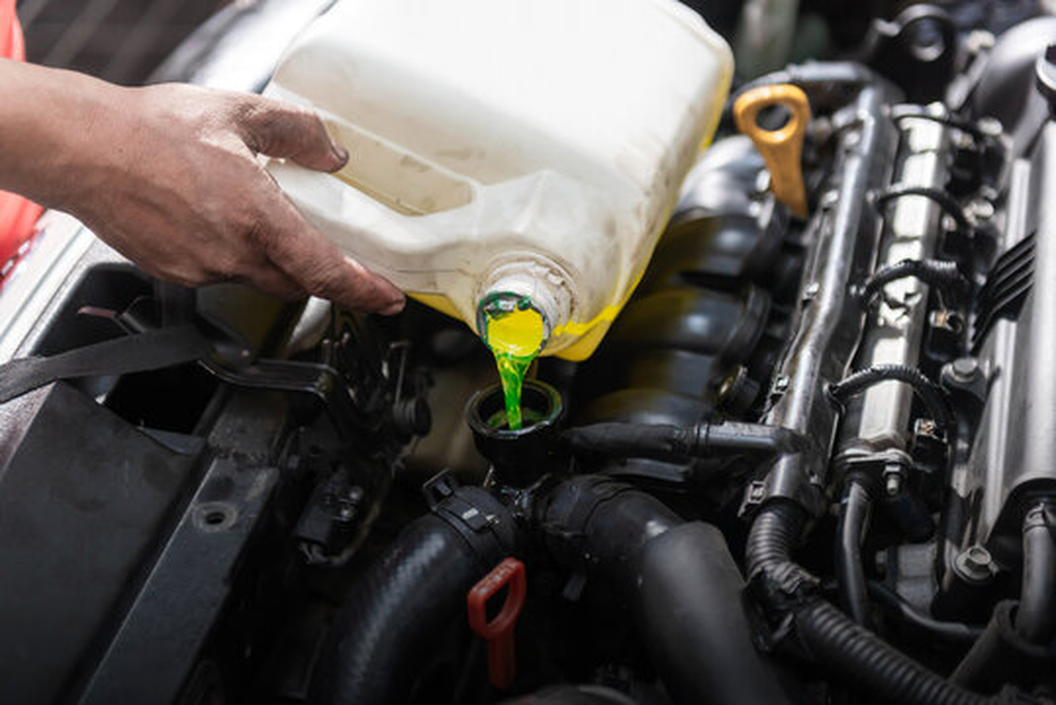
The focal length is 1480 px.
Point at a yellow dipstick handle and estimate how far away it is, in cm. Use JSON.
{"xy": [778, 140], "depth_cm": 104.1}
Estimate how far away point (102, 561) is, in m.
0.736
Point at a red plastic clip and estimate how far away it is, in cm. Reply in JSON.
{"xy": [502, 619], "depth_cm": 77.5}
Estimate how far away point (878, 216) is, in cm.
100.4
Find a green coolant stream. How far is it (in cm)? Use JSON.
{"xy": [512, 345], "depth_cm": 81.5}
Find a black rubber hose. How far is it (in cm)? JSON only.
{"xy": [678, 439], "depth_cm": 80.2}
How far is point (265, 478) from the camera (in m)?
0.796
